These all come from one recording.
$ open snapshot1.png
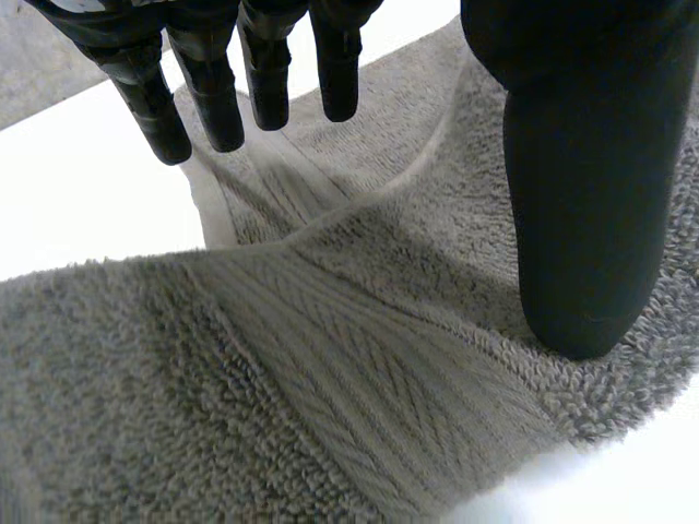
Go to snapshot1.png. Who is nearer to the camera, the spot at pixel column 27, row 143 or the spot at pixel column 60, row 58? The spot at pixel column 27, row 143
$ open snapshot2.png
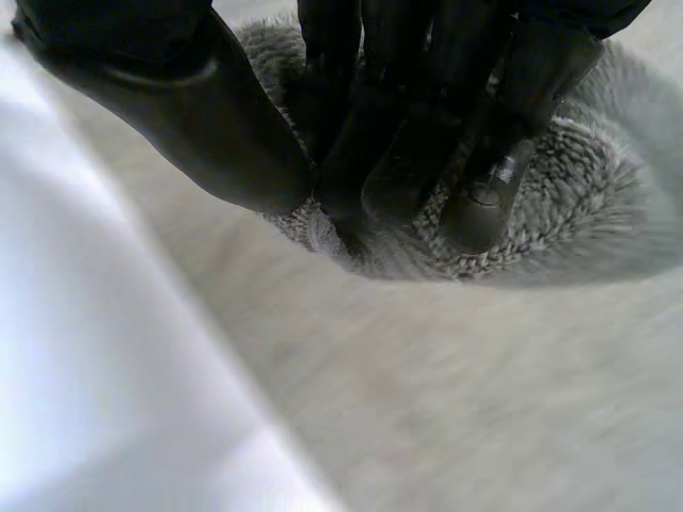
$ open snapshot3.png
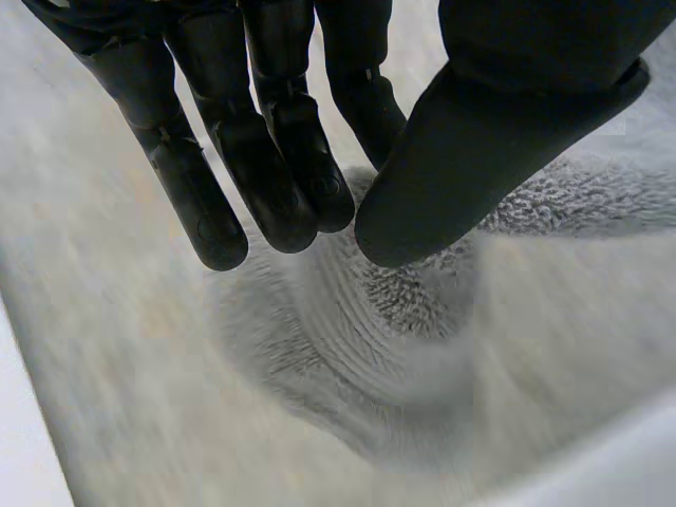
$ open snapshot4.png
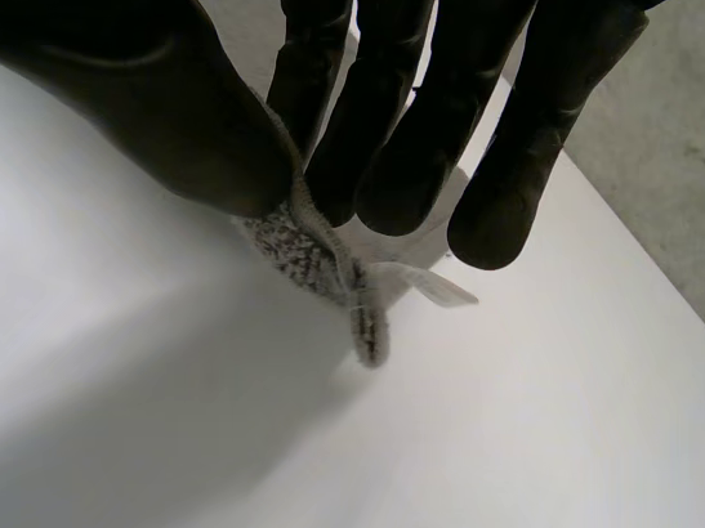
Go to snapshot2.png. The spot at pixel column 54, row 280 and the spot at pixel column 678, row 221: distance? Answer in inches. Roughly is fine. Approximately 28 inches
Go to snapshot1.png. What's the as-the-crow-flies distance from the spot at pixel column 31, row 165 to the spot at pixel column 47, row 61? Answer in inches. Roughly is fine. Approximately 8 inches
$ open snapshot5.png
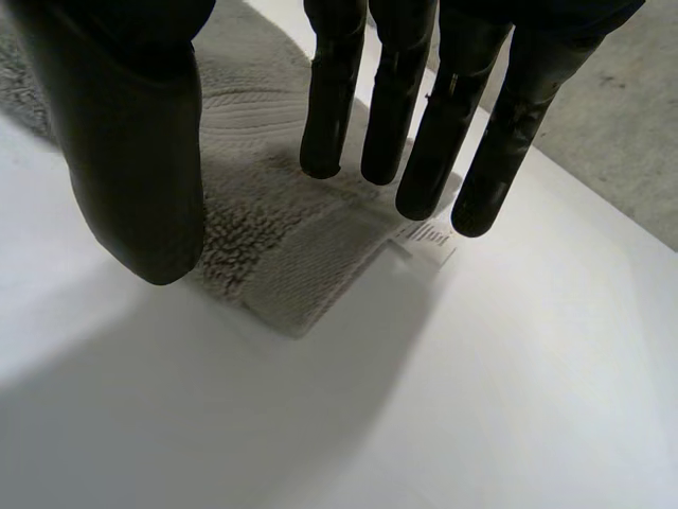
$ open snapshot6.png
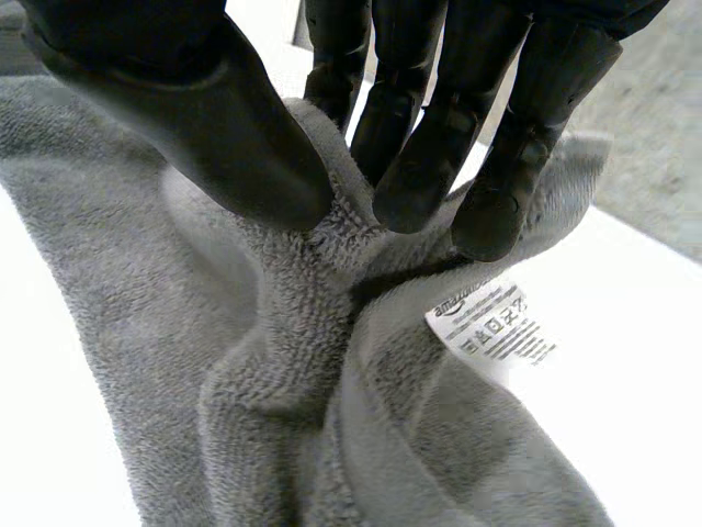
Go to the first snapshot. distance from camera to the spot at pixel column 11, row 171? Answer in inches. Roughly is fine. Approximately 16 inches
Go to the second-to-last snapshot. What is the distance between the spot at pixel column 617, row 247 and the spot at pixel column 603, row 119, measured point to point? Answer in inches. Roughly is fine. Approximately 8 inches
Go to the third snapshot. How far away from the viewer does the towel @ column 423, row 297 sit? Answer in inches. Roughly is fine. Approximately 23 inches
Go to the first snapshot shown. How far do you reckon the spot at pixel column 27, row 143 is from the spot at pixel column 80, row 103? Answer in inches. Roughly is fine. Approximately 3 inches
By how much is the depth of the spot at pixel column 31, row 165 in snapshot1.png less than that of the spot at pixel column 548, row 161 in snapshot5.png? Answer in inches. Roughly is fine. 5 inches
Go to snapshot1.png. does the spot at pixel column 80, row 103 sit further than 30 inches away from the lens No
